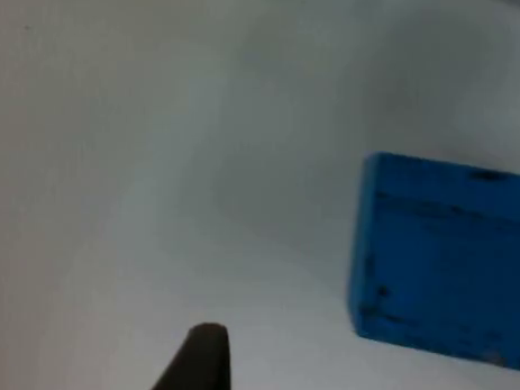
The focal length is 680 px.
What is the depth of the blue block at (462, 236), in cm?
16.9
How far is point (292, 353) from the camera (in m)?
0.227
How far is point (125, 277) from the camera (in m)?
0.234
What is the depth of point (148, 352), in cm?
23.2
